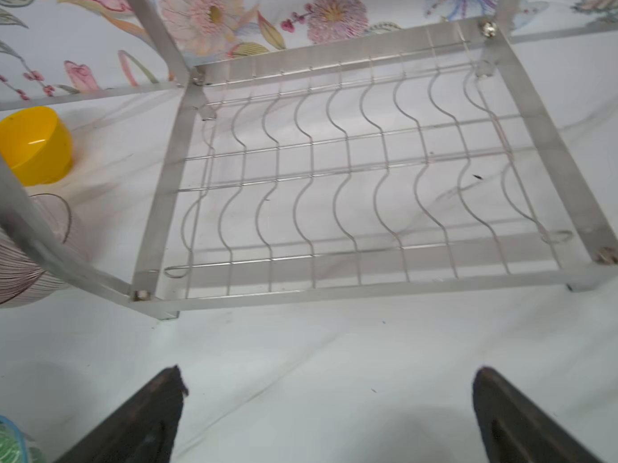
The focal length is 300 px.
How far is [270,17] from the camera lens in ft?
1.415

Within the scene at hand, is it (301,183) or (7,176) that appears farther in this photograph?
(301,183)

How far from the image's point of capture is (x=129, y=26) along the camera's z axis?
1.498 feet

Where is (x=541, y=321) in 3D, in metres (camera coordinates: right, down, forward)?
(0.193, 0.069, 0.242)

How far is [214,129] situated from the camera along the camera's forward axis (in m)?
0.417

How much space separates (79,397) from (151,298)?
0.412 feet

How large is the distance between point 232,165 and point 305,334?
21.5 centimetres

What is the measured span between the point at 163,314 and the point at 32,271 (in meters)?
0.178

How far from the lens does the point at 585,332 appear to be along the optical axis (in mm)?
233

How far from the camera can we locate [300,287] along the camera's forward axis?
11.63 inches

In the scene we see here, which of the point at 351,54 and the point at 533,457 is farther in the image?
the point at 351,54

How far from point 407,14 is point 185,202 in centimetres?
39.7

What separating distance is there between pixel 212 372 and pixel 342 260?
0.497 ft

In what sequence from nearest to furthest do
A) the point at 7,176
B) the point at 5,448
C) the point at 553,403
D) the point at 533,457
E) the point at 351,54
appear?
the point at 533,457
the point at 7,176
the point at 553,403
the point at 5,448
the point at 351,54

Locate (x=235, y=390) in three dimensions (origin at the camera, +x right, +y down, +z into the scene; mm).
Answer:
(-63, 128, 271)

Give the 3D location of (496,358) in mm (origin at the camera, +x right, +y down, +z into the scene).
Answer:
(151, 95, 239)

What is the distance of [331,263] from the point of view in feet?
0.980

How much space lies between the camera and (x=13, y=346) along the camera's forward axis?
33.4 centimetres

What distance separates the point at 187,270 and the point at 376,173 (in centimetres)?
22.5

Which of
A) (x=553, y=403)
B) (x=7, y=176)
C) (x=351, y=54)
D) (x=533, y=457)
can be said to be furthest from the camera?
(x=351, y=54)

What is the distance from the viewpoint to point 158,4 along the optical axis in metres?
0.428

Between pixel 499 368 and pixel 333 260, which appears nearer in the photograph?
pixel 499 368

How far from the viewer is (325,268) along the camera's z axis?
0.978 feet
